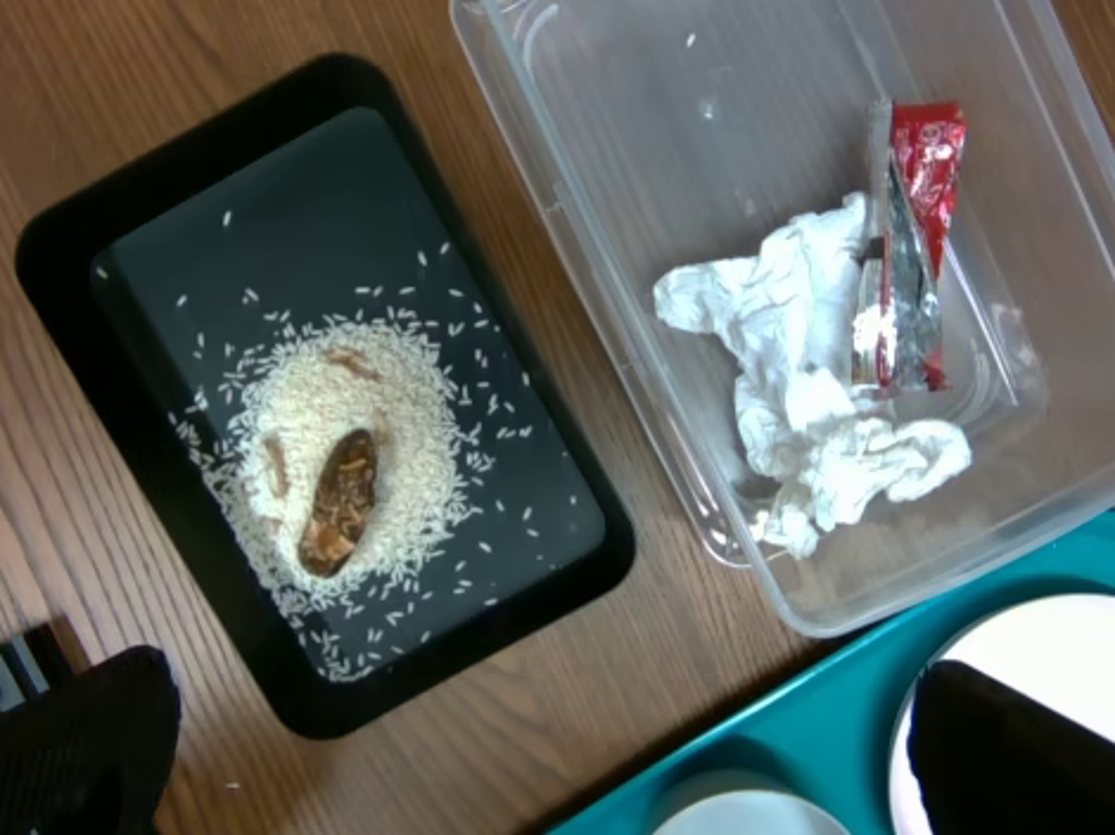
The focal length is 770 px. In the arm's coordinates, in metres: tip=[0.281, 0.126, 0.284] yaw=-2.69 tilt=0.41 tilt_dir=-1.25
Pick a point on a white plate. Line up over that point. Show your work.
White plate: pixel (1092, 653)
Spot straight below the gripper: (512, 458)
Error right in the picture ≈ 0.300 m
Error up in the picture ≈ -0.099 m
Picture right, in the arm's axes = (cos(yaw), sin(yaw)) = (cos(-2.69), sin(-2.69)) = (-0.900, -0.436)
Picture up, in the arm's axes = (-sin(yaw), cos(yaw)) = (0.436, -0.900)
Move = error right × picture right + error up × picture up = 0.300 × (-0.900, -0.436) + (-0.099) × (0.436, -0.900) = (-0.313, -0.042) m
Target = tip + move = (0.281, 0.126) + (-0.313, -0.042) = (-0.032, 0.084) m
Length of the move = √((-0.313)² + (-0.042)²) = 0.316 m
Lined up before the move (within 0.02 m)? 0.316 ≥ 0.02, so no
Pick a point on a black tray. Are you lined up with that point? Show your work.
Black tray: pixel (304, 164)
Spot straight below the gripper: (512, 458)
Error right in the picture ≈ -0.101 m
Error up in the picture ≈ 0.141 m
Picture right, in the arm's axes = (cos(yaw), sin(yaw)) = (cos(-2.69), sin(-2.69)) = (-0.900, -0.436)
Picture up, in the arm's axes = (-sin(yaw), cos(yaw)) = (0.436, -0.900)
Move = error right × picture right + error up × picture up = -0.101 × (-0.900, -0.436) + 0.141 × (0.436, -0.900) = (0.152, -0.083) m
Target = tip + move = (0.281, 0.126) + (0.152, -0.083) = (0.433, 0.043) m
Length of the move = √(0.152² + (-0.083)²) = 0.173 m
Lined up (within 0.02 m)? 0.173 ≥ 0.02, so no
